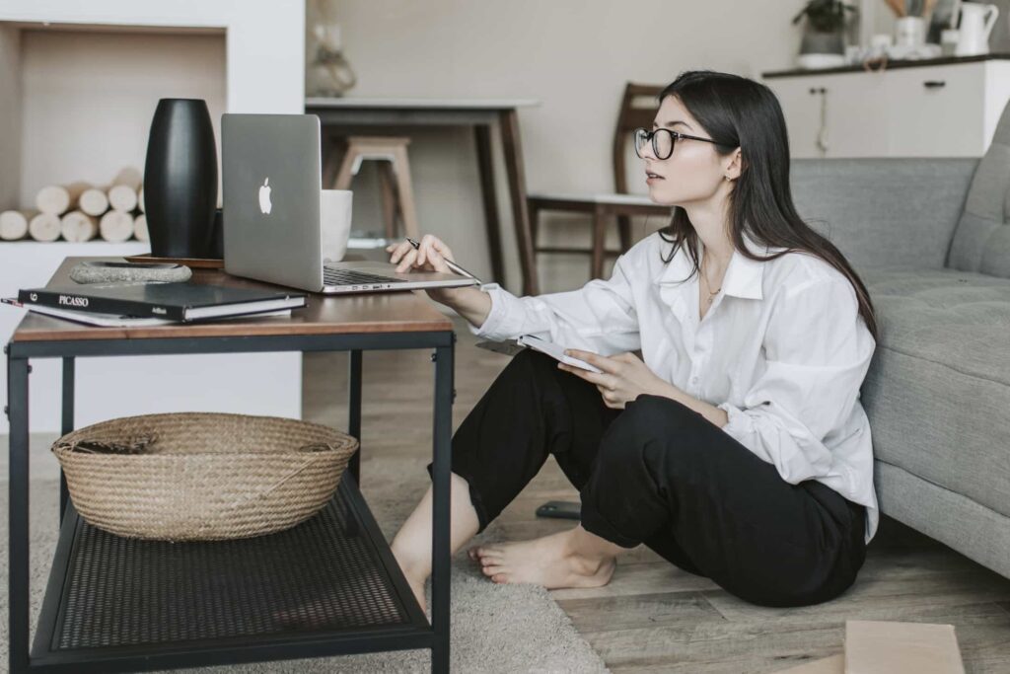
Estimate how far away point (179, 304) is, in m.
1.26
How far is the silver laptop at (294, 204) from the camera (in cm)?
149.1
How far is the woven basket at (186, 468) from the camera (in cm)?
147.9
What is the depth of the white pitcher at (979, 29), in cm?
441.0
